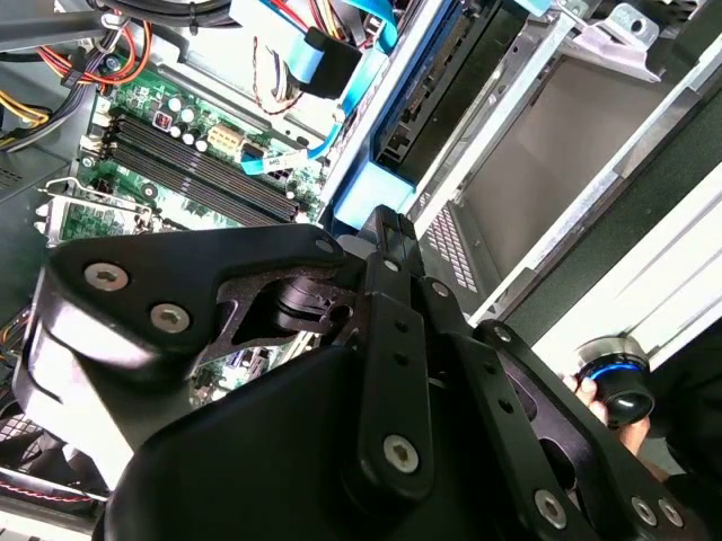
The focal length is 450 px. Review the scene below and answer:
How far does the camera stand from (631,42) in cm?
14.0

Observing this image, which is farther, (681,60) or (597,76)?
(597,76)

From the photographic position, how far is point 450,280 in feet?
0.710

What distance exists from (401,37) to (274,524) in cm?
18.4

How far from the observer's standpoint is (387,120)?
165 mm

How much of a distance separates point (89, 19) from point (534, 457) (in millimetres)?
293

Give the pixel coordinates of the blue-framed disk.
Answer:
(363, 192)

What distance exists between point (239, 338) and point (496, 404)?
0.058 metres

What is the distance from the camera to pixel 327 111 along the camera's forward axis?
0.981 ft

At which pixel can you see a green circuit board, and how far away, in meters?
[169,147], 0.298 meters

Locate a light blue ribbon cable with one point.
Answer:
(302, 60)

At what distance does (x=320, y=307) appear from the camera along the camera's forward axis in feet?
0.373

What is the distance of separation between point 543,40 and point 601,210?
61mm

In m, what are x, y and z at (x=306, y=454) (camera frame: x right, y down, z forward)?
(-0.008, 0.027, 0.065)

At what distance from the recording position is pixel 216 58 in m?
0.284

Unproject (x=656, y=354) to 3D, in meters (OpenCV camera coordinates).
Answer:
(0.265, 0.077, 0.396)

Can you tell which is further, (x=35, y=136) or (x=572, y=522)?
(x=35, y=136)

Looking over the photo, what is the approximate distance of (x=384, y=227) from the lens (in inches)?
5.83

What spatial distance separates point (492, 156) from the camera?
12.31 inches

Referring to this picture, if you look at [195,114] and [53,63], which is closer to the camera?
[53,63]

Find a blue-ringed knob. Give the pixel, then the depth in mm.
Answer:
(617,383), 379 mm
